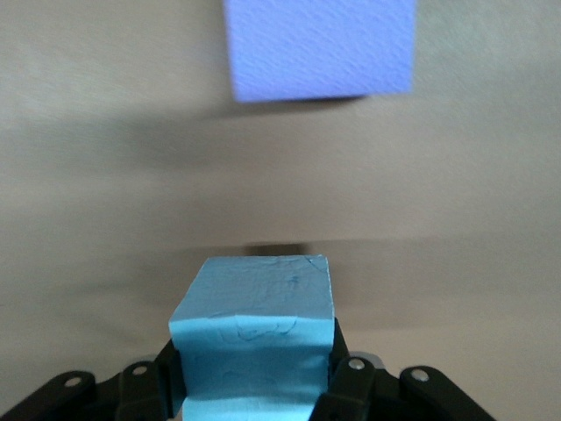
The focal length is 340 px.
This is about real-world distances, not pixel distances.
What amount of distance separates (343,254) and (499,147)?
100mm

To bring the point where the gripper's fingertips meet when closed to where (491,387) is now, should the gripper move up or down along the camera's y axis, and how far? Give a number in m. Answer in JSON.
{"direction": "down", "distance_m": 0.060}

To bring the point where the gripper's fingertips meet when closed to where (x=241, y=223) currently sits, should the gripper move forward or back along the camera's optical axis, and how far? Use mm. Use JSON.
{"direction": "forward", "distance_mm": 31}

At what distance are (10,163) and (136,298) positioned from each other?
0.104 meters

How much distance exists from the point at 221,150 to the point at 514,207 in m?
0.165

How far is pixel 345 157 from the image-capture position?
0.592 feet

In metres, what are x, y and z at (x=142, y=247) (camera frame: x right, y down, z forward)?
(-0.084, 0.021, 0.201)

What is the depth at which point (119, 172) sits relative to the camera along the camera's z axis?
0.186 m

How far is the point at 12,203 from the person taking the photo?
194 millimetres

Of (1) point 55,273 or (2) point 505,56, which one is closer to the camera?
(2) point 505,56

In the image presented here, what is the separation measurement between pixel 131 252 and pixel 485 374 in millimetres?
243

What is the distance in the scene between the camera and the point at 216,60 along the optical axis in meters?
0.165

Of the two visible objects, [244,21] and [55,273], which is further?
[55,273]

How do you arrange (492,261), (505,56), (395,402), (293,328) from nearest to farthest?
(395,402) < (293,328) < (505,56) < (492,261)

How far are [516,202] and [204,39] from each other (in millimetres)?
185

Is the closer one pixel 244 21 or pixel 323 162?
pixel 244 21

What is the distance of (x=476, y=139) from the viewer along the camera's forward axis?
17.5 centimetres

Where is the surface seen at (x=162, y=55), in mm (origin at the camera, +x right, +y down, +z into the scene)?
(-59, -77, 165)

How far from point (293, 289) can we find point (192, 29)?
13.0 centimetres

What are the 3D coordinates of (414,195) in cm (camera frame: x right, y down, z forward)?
(7.2, -0.9, 18.6)

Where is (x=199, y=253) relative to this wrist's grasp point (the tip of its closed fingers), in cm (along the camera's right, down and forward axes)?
(-3.9, -3.5, 3.8)

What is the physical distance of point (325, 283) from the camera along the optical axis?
0.480ft

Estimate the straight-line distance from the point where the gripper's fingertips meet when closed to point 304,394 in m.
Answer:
0.038

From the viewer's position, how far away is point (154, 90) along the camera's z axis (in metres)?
0.171

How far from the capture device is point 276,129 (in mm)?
176

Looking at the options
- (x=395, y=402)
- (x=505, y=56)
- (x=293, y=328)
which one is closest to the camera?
(x=395, y=402)

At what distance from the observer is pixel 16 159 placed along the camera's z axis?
0.606 ft
